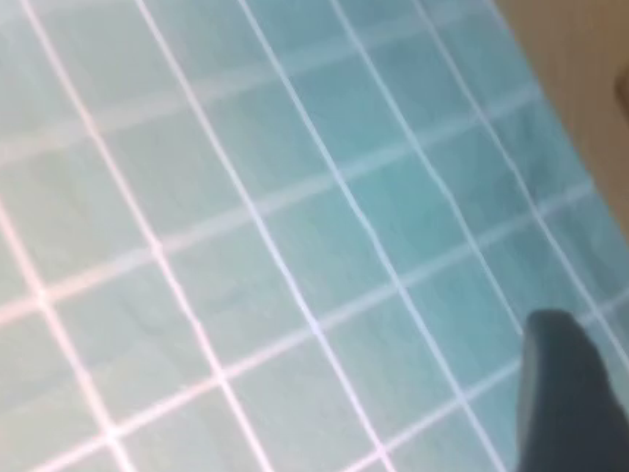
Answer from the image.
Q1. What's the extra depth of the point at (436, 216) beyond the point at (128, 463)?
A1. Approximately 7.4 centimeters.

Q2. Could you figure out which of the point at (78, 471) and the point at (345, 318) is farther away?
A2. The point at (345, 318).

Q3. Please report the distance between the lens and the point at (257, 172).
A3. Approximately 33.3 centimeters.

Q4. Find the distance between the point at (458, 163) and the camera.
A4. Approximately 37.0 centimeters.

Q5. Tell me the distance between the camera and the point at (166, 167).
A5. Approximately 32.0 centimeters.

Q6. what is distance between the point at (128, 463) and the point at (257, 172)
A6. Approximately 11.3 centimeters.

